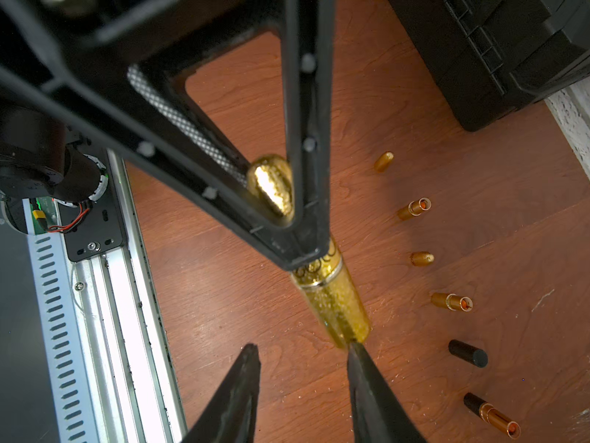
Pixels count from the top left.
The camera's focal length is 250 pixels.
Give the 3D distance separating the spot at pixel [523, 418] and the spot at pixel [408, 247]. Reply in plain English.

Roughly 26.1 centimetres.

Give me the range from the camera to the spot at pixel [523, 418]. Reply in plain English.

I'd say 32.8 centimetres.

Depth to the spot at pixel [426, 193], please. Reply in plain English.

Maybe 38.2 centimetres.

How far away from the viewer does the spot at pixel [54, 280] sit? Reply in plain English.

Around 33.7 centimetres.

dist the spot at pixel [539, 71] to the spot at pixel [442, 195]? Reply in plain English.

About 17.3 centimetres, straight-line.

